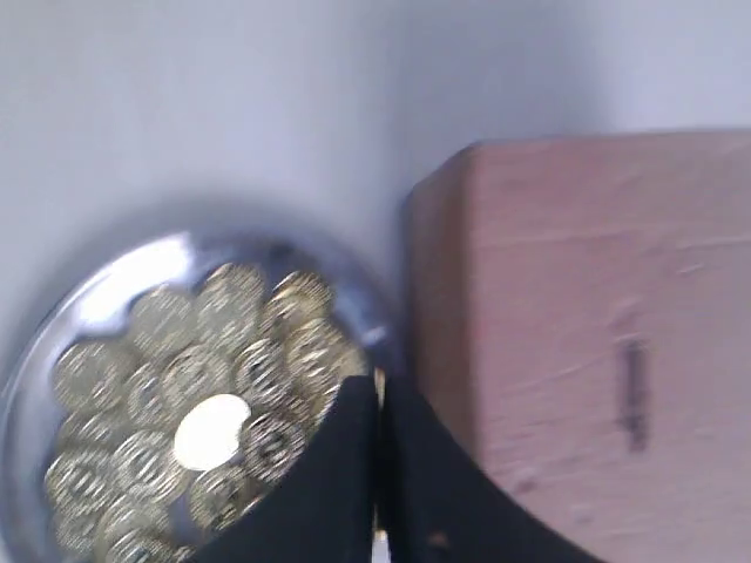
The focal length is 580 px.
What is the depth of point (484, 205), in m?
0.228
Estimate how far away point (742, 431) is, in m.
0.236
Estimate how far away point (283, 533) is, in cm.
6.5
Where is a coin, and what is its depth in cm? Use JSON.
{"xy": [92, 370], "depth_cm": 29.1}
